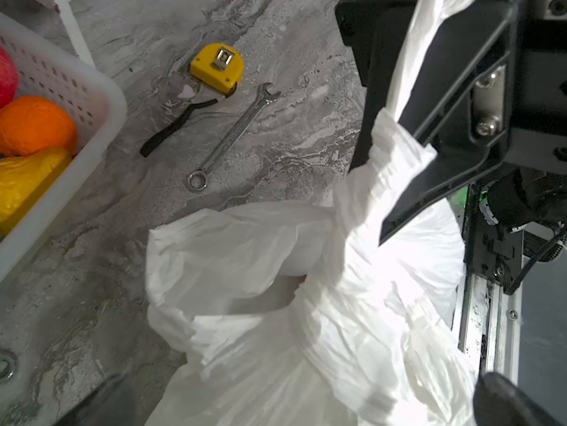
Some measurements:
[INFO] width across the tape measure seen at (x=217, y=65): 5.9 centimetres
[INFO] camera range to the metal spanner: 41.0 centimetres
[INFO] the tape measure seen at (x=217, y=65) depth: 44.6 centimetres
